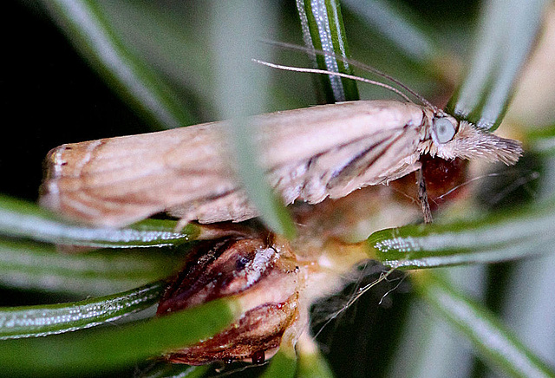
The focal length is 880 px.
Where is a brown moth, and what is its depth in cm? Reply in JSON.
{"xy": [286, 163], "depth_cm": 2.4}
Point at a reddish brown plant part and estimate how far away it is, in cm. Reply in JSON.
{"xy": [247, 283], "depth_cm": 2.1}
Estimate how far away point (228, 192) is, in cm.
2.2
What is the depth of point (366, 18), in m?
0.025
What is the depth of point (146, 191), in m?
0.022
